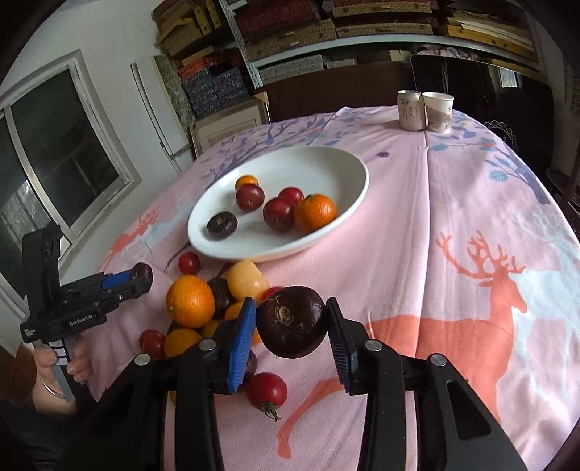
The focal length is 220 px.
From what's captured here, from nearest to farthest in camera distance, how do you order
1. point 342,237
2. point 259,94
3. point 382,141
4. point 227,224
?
point 342,237 → point 227,224 → point 382,141 → point 259,94

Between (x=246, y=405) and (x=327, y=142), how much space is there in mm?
488

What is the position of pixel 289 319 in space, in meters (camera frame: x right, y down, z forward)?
(-0.001, 0.037, 0.111)

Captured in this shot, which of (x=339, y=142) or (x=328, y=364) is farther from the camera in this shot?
(x=339, y=142)

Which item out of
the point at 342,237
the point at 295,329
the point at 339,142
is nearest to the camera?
the point at 295,329

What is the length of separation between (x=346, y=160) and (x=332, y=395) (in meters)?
0.295

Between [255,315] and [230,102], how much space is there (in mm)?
1653

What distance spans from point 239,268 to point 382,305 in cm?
13.0

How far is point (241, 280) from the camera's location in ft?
0.632

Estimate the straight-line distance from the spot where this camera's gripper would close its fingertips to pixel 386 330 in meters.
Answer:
0.080

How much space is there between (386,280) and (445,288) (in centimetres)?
5.6

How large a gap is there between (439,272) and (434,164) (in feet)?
0.701

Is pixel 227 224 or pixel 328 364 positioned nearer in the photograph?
pixel 328 364

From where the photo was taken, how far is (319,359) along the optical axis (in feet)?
0.505

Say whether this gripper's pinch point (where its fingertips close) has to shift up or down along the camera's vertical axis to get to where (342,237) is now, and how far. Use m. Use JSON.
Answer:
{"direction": "up", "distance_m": 0.047}

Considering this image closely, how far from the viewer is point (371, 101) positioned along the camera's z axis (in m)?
0.976

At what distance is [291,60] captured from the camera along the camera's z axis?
977 millimetres

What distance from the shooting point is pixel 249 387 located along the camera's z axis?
4.98 inches

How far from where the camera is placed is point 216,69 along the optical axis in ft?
3.907

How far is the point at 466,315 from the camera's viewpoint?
5.23 inches

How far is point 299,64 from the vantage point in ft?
3.230

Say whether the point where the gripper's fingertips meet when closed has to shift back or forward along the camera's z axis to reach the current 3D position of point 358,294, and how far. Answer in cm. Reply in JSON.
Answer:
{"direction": "forward", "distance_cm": 5.6}

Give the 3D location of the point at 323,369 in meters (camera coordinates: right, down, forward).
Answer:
(0.023, 0.091, 0.147)

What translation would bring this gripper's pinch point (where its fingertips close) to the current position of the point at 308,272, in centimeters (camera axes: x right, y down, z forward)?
(1.5, -1.1, 9.1)

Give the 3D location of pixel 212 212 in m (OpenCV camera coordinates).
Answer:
(-0.127, -0.056, 0.340)

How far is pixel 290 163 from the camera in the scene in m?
0.375
